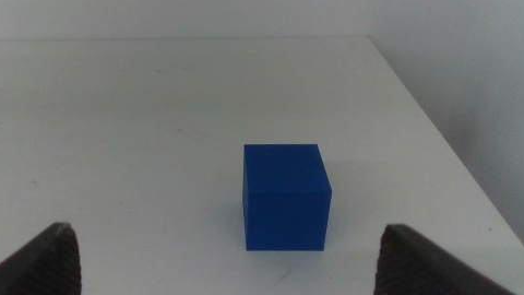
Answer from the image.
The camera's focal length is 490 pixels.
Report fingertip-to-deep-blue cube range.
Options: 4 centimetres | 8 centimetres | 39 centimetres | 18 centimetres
18 centimetres

